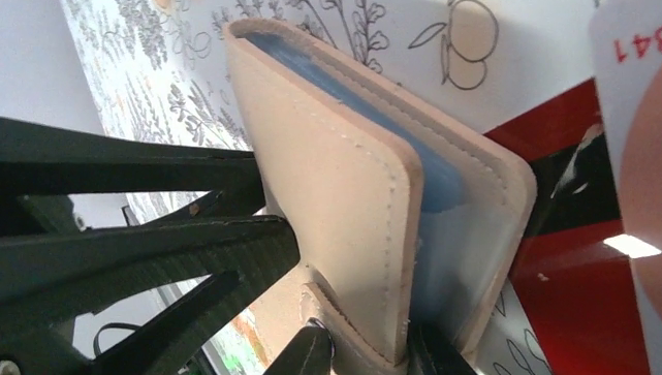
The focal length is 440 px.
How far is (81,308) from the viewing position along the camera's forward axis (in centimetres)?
8.9

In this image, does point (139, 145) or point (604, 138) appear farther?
point (139, 145)

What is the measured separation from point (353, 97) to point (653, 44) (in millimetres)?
50

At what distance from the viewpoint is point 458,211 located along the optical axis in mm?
71

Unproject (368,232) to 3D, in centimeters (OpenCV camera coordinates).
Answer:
(0.6, 0.8, 7.3)

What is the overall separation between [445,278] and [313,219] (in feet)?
0.10

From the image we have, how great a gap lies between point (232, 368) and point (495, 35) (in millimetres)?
357

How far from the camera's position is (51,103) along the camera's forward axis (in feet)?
1.75

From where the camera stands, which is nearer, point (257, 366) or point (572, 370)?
point (572, 370)

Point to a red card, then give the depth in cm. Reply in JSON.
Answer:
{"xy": [566, 281], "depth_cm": 6.3}

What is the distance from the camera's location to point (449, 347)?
0.08 m

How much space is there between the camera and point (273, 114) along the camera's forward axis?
0.09 meters

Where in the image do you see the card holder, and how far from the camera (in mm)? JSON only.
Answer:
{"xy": [339, 178], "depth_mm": 75}

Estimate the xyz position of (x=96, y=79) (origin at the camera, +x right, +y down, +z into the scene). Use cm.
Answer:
(-22.0, -10.2, 43.5)

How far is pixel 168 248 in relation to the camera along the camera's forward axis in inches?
3.77

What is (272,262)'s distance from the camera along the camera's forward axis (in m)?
0.11

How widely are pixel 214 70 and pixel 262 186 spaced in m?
0.06

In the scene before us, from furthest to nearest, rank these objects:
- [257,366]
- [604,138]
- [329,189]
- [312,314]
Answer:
[257,366]
[312,314]
[329,189]
[604,138]

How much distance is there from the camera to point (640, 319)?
0.06m
